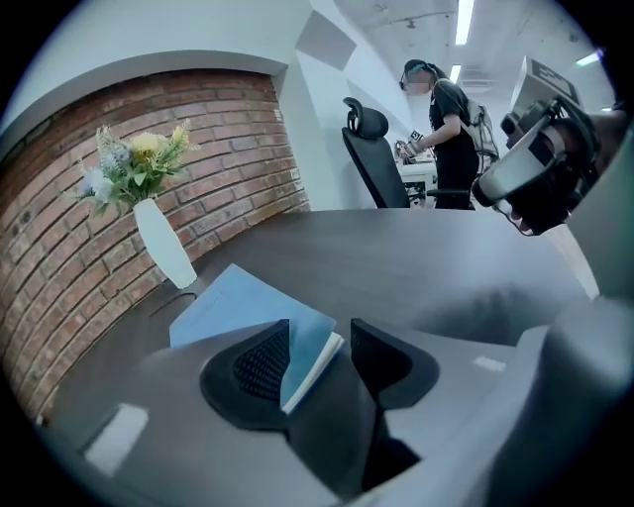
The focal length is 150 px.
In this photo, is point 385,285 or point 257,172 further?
point 257,172

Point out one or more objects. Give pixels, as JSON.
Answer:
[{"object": "notebook", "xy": [233, 296]}, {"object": "person", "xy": [447, 119]}]

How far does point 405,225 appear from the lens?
0.851ft

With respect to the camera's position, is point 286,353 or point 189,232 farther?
point 189,232

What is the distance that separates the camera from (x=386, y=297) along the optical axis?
142mm

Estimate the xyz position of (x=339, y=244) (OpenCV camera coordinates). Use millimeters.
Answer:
(36, -13, 264)

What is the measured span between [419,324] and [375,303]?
1.78 inches

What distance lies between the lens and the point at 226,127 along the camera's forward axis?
40.6cm

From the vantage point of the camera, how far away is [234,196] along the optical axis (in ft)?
1.612

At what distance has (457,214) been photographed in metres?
0.240

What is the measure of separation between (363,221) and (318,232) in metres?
0.104

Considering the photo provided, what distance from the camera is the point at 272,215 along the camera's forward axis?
2.060 feet

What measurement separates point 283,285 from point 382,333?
0.159 metres

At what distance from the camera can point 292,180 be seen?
0.683m

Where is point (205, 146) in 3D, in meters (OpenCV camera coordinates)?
(-0.388, -0.360, 0.374)

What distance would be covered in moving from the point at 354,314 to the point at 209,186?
569 mm

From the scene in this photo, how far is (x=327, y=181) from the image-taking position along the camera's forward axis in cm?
64.8
